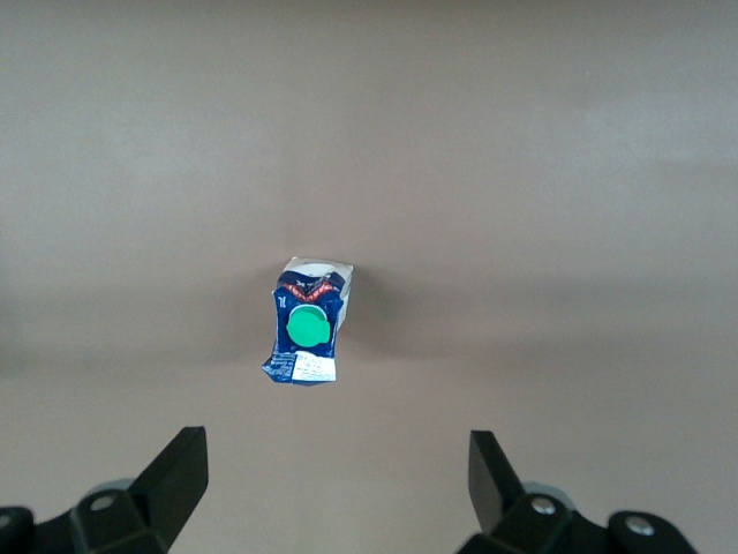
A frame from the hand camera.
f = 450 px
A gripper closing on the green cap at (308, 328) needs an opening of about 34mm.
